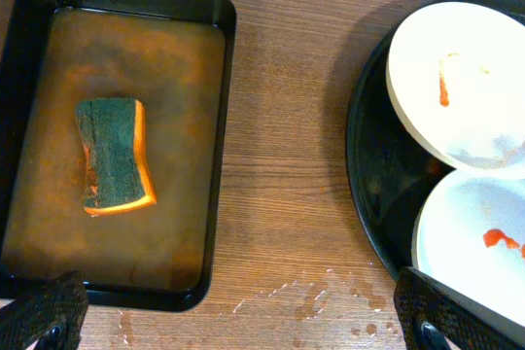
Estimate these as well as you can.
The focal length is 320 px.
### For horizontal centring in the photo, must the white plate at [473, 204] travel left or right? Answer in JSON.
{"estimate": "left"}

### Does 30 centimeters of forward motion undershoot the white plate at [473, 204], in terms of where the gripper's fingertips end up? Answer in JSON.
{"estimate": false}

